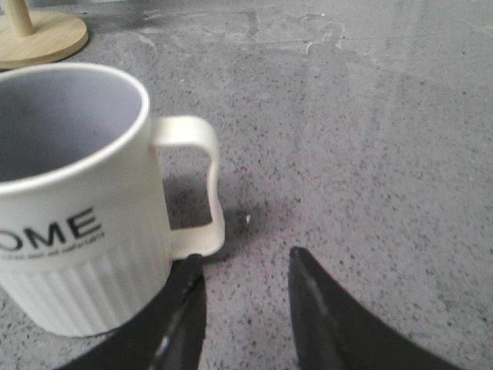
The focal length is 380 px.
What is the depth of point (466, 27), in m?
0.459
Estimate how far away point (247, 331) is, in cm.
17.8
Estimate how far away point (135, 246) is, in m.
0.154
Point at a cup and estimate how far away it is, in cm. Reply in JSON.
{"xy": [89, 244], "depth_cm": 13.6}
